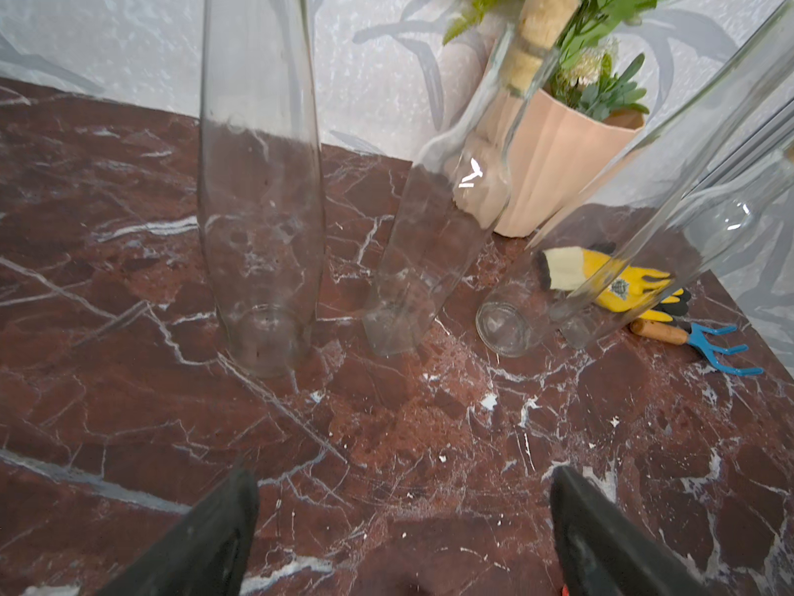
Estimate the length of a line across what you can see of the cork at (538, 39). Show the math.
Physical size ≈ 1.8 cm
Opposite edges: (517, 26), (550, 47)
Apparent size = sqrt((550 - 517)^2 + (47 - 26)^2) = 39 px
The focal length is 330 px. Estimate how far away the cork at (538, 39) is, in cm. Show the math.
Depth = focal length * physical size / apparent size = 330 * 1.8 / 39 = 15.2 cm
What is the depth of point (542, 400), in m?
0.364
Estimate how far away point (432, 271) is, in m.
0.241
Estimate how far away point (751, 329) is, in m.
0.570
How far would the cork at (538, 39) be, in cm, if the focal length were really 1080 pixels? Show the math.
Depth = focal length * physical size / apparent size = 1080 * 1.8 / 39 = 49.8 cm
